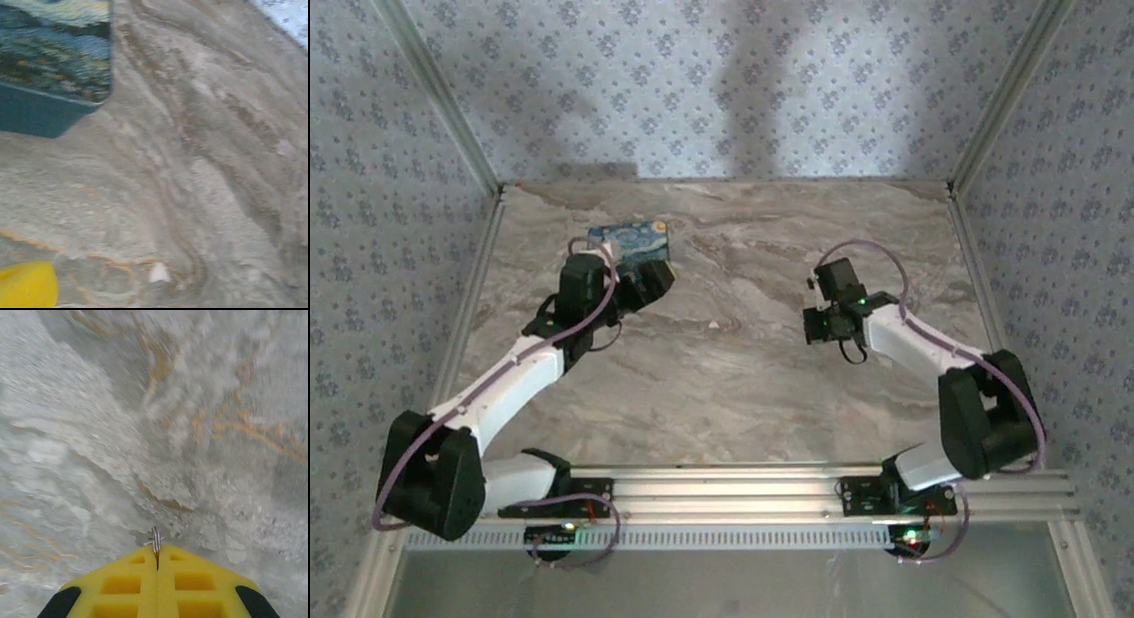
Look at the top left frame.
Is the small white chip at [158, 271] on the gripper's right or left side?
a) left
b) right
a
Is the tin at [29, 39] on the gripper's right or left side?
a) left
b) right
a
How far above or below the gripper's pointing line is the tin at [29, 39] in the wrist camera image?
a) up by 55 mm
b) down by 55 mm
a
